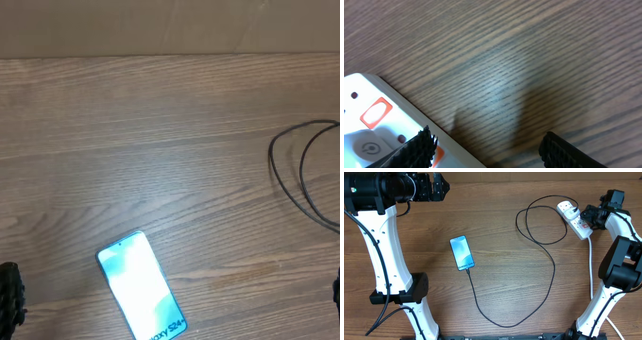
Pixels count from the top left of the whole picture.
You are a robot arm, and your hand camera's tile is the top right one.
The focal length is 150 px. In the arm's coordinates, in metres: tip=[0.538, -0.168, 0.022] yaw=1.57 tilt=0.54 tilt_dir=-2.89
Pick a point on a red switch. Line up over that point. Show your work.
Red switch: pixel (376, 112)
Spot straight below the gripper: (496, 129)
Gap right in the image ~ -0.091 m
Gap up in the image ~ 0.013 m
Image right, in the arm's axes = (cos(yaw), sin(yaw)) = (cos(1.57), sin(1.57)) = (0.001, 1.000)
Image up, in the arm's axes = (-sin(yaw), cos(yaw)) = (-1.000, 0.001)
Move = gap right * image right + gap up * image up = -0.091 * (0.001, 1.000) + 0.013 * (-1.000, 0.001) = (-0.013, -0.091) m
Goal = tip + move = (0.538, -0.168) + (-0.013, -0.091) = (0.525, -0.259) m
Length of the move = sqrt((-0.013)**2 + (-0.091)**2) = 0.092 m
Lined up before moving (within 0.02 m)? 0.092 >= 0.02, so no
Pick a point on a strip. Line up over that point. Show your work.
Strip: pixel (367, 135)
Spot straight below the gripper: (496, 129)
Gap right in the image ~ -0.077 m
Gap up in the image ~ 0.001 m
Image right, in the arm's axes = (cos(yaw), sin(yaw)) = (cos(1.57), sin(1.57)) = (0.001, 1.000)
Image up, in the arm's axes = (-sin(yaw), cos(yaw)) = (-1.000, 0.001)
Move = gap right * image right + gap up * image up = -0.077 * (0.001, 1.000) + 0.001 * (-1.000, 0.001) = (-0.001, -0.077) m
Goal = tip + move = (0.538, -0.168) + (-0.001, -0.077) = (0.537, -0.245) m
Length of the move = sqrt((-0.001)**2 + (-0.077)**2) = 0.077 m
Lined up before moving (within 0.02 m)? 0.077 >= 0.02, so no
